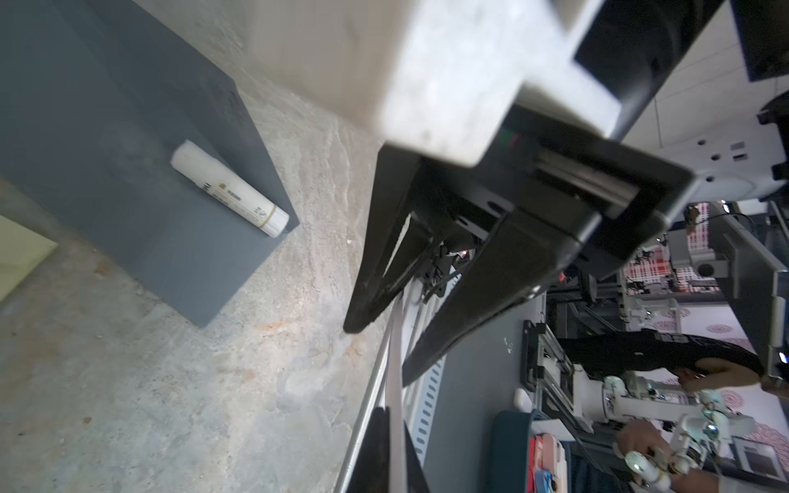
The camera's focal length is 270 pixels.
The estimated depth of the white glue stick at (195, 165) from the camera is 21.7 cm.
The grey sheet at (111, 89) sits 19.7 cm from the camera.
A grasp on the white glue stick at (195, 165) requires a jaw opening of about 2.5 cm.
